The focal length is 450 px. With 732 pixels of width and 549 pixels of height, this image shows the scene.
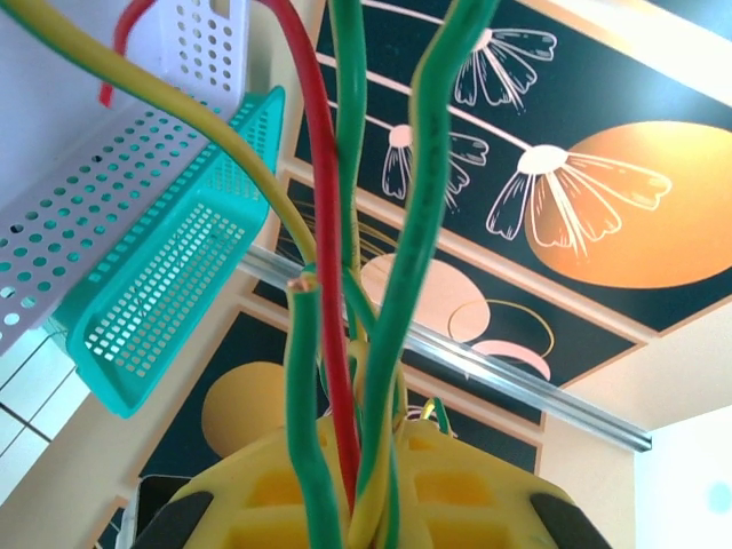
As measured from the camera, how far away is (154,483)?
206 millimetres

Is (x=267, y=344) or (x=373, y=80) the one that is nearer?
(x=373, y=80)

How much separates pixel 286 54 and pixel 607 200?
425 mm

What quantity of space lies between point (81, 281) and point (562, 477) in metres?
0.850

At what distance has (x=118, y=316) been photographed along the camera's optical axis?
551 mm

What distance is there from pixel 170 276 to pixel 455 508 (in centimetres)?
60.5

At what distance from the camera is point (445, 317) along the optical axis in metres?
0.837

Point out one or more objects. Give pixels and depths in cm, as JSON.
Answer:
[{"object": "lilac basket", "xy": [103, 173], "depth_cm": 38.2}]

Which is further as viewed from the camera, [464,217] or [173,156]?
[464,217]

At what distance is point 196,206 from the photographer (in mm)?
657

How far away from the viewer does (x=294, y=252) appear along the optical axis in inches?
33.18

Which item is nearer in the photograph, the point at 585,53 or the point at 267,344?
the point at 585,53

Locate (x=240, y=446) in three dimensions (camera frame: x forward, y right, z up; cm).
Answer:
(71.2, -19.4, -26.8)

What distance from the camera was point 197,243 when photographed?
2.089ft

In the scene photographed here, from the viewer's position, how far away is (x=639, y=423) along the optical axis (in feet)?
2.909

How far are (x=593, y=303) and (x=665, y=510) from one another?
447mm

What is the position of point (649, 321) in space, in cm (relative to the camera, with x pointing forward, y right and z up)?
(67.2, 42.8, -6.7)

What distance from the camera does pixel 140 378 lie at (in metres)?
0.532
